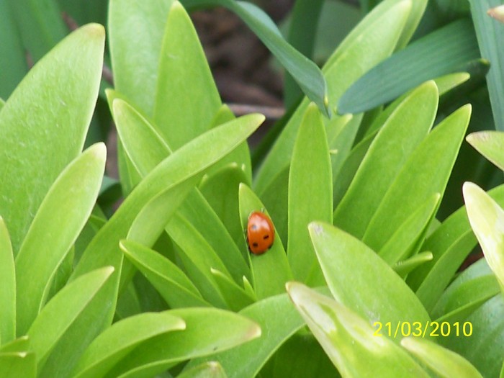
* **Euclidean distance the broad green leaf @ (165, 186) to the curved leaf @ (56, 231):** 0.7 in
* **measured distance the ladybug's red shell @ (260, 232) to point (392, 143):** 1.2 in
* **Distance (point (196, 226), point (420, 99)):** 1.7 in
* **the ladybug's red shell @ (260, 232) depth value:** 6.5 in
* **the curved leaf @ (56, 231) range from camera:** 6.2 in
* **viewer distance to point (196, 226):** 6.8 in
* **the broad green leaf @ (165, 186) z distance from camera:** 6.3 in
